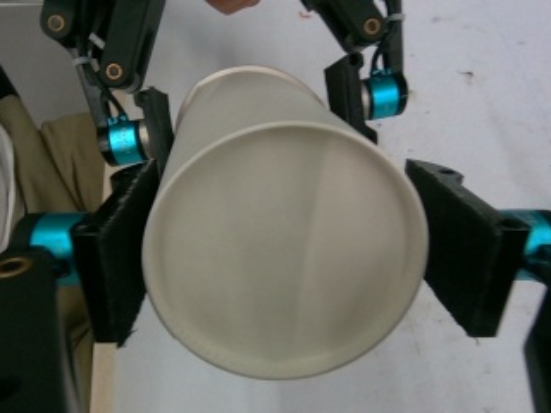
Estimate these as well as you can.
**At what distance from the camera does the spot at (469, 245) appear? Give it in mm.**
81 mm from the camera.

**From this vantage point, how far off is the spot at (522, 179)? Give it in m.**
Close to 0.253 m.

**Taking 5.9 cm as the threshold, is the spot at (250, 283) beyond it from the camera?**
Yes.

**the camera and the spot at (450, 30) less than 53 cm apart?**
Yes.

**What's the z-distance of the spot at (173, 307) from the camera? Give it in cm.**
I'd say 8.1 cm.

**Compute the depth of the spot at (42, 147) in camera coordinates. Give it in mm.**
Close to 334 mm.

